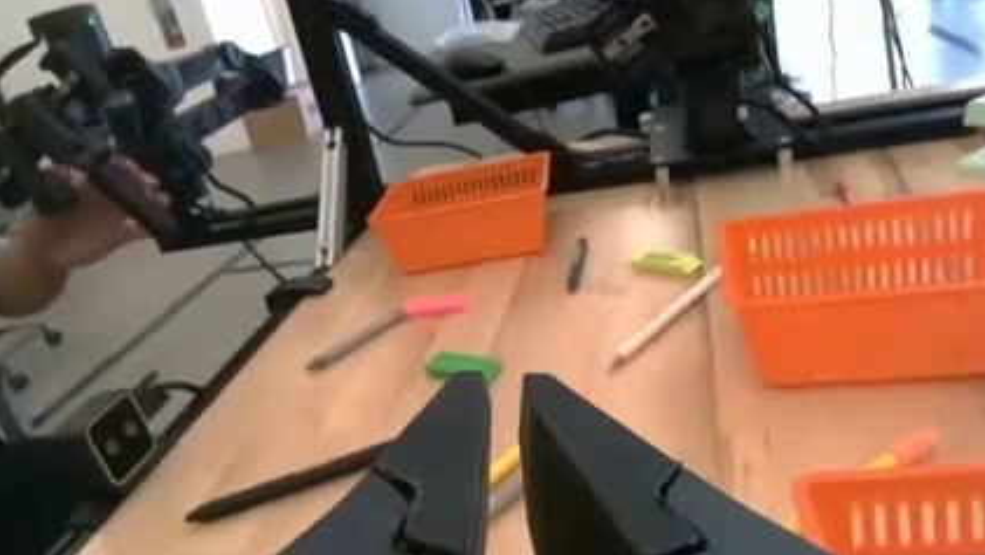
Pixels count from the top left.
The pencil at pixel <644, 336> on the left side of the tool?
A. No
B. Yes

A

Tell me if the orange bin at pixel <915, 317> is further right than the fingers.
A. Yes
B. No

A

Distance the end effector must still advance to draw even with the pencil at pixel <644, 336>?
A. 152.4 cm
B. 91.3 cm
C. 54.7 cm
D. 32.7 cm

D

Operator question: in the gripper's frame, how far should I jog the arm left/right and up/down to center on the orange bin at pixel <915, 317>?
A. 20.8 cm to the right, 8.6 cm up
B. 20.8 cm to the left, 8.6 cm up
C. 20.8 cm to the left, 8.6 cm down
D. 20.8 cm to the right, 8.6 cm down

D

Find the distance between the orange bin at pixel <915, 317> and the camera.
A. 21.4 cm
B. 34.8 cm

B

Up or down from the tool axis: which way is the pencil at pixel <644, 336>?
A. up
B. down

B

